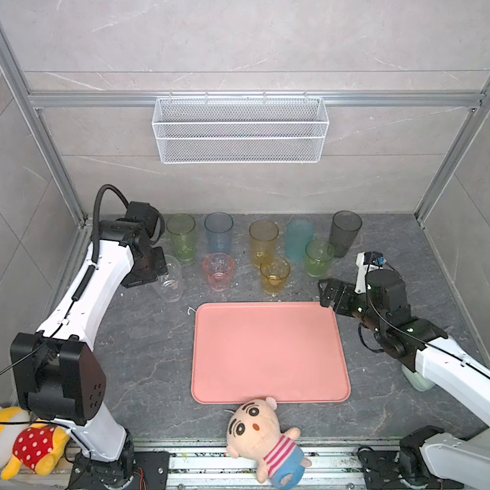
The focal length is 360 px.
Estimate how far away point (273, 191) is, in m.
1.202
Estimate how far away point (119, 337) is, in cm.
95.0
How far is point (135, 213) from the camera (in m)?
0.677
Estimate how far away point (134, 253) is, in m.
0.607
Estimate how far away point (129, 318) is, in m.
0.986
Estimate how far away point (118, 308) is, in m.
1.007
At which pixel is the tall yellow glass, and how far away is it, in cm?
(264, 238), 98.9 cm
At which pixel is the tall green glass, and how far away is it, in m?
(184, 244), 1.067 m
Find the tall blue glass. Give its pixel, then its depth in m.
(218, 225), 1.023 m
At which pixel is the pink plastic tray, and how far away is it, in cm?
(288, 352), 90.5 cm
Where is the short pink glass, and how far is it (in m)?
(218, 267), 1.067 m
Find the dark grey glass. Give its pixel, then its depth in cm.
(344, 229), 102.0 cm
